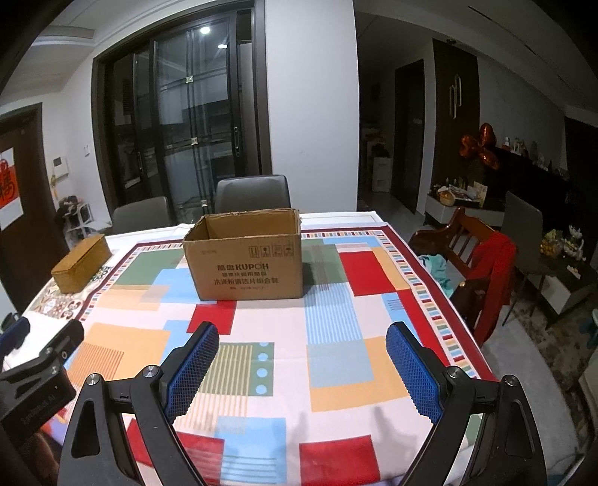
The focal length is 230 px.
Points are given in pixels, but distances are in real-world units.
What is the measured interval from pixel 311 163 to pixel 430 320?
1315mm

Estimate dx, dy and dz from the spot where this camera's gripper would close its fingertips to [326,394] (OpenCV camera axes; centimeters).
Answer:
(3.4, 16.8, 17.1)

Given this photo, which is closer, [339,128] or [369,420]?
[369,420]

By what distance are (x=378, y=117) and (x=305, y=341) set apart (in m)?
4.029

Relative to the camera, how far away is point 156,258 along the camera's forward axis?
0.657 meters

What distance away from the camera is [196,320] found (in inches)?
17.07

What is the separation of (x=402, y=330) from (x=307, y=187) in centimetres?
153.9

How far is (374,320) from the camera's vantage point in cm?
42.1

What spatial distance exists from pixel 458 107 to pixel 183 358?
2924 mm

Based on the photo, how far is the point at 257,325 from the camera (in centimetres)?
42.6

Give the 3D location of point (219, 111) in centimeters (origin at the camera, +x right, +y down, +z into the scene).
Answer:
(-59.2, -104.1, 132.4)

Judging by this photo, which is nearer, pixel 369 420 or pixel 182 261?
pixel 369 420

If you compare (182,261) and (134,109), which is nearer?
(182,261)

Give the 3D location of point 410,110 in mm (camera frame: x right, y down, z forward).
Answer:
(1511, -2068, 2501)

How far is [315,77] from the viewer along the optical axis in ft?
3.738

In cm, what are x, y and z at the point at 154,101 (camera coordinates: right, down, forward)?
(-112.9, -118.6, 118.0)

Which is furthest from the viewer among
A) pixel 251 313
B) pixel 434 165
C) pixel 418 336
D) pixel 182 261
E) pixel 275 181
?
pixel 434 165

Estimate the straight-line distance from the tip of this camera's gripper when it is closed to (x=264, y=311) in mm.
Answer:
344

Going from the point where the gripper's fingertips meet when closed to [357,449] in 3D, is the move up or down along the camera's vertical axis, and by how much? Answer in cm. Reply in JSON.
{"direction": "down", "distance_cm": 21.6}

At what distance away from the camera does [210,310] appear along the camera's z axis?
0.460 meters

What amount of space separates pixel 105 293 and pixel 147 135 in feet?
5.109

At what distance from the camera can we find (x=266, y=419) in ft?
0.875

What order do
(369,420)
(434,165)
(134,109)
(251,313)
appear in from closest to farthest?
(369,420) < (251,313) < (134,109) < (434,165)

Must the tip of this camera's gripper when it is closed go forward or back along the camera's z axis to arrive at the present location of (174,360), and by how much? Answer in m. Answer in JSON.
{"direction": "back", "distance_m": 0.054}

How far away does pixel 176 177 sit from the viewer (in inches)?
61.65

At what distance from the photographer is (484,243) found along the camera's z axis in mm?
609

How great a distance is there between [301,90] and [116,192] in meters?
1.819
